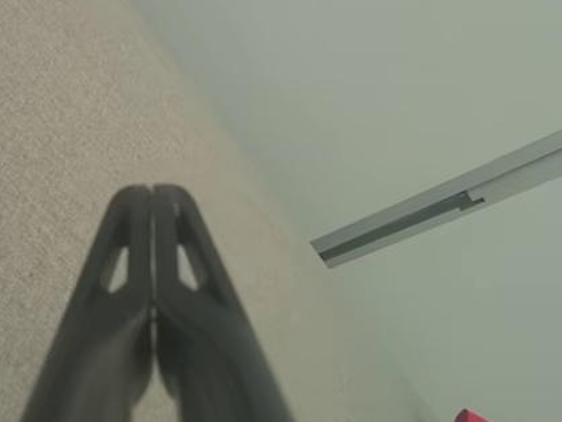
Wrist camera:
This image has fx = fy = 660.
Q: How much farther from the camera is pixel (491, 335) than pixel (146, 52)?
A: 26.6 inches
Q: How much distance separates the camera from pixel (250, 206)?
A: 19.0 inches
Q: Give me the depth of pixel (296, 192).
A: 37.1 inches
